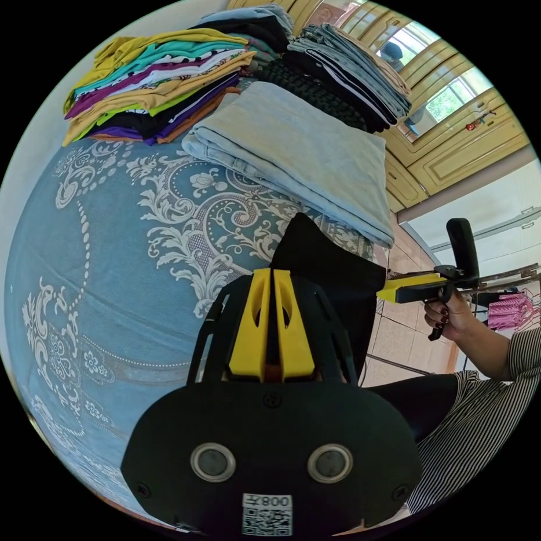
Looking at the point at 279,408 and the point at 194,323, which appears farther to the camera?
the point at 194,323

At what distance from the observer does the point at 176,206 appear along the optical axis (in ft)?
0.649

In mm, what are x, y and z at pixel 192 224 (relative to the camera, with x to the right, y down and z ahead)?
(-105, -62, 201)

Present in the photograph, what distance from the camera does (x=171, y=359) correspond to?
16.4cm

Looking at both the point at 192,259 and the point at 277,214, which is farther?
the point at 277,214

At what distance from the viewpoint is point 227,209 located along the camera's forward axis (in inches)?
8.53

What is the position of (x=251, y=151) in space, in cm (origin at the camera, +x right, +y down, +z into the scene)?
(-2.6, -15.7, 18.2)

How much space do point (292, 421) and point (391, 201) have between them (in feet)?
5.576

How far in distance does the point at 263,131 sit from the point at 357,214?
198 mm

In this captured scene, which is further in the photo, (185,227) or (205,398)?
(185,227)

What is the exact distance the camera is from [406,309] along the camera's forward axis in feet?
3.586

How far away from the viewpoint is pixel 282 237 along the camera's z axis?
224mm

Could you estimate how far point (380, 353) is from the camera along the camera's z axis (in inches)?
36.62

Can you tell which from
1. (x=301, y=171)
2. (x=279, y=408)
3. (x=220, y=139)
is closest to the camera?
(x=279, y=408)

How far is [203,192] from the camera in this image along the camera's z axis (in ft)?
0.694

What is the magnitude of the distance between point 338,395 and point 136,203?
0.986 feet

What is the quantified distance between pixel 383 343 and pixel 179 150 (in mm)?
1440

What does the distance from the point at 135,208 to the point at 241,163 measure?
168 mm

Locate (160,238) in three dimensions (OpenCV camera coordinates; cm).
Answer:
(-14.7, -4.4, 18.6)

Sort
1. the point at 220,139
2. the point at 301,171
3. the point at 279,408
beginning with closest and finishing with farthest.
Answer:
the point at 279,408
the point at 220,139
the point at 301,171

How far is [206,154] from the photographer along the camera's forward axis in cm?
18.7

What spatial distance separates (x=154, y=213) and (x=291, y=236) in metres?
0.198

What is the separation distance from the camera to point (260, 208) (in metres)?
0.230
